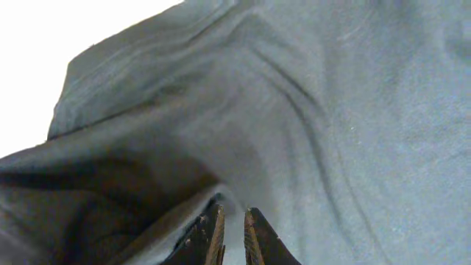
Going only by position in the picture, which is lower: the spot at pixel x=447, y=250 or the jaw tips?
the spot at pixel x=447, y=250

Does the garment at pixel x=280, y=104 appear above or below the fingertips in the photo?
above

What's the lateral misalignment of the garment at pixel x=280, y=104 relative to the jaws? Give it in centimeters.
right by 3.4

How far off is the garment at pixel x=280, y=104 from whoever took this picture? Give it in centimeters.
18.2

